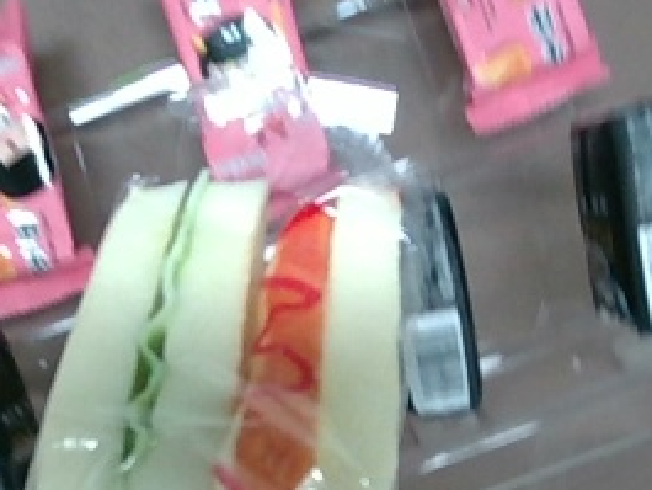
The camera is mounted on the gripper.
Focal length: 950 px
Now find how far the point at x=13, y=281 is from the point at x=134, y=203.
a. 23.7 cm
b. 11.9 cm
Answer:
a
Which has the lower depth value, the point at x=266, y=321 or the point at x=13, y=281?
a. the point at x=266, y=321
b. the point at x=13, y=281
Answer:
a
Is the distance from the camera to the point at x=134, y=203 smaller than the distance from the camera to the point at x=394, y=451?
a. No
b. Yes
Answer:
a
How far does the point at x=498, y=380 lie from the point of view of this shot?
a. 45.0 cm
b. 94.9 cm
c. 200.2 cm
Answer:
a
Measure the straight-line distance from the point at x=392, y=235 to the point at x=498, y=380.
a. 15.0 cm
b. 30.5 cm
c. 7.4 cm
d. 3.7 cm
Answer:
b
What's the z-distance of the point at x=392, y=235 from the camera?
a. 29.9 cm
b. 16.0 cm
Answer:
b
Let me know the depth of the point at x=180, y=220.
a. 10.5 cm
b. 24.7 cm
c. 16.1 cm
Answer:
c
Distance, the point at x=394, y=451 to the point at x=266, y=321?
a. 3.0 cm
b. 10.5 cm
c. 5.6 cm
Answer:
a
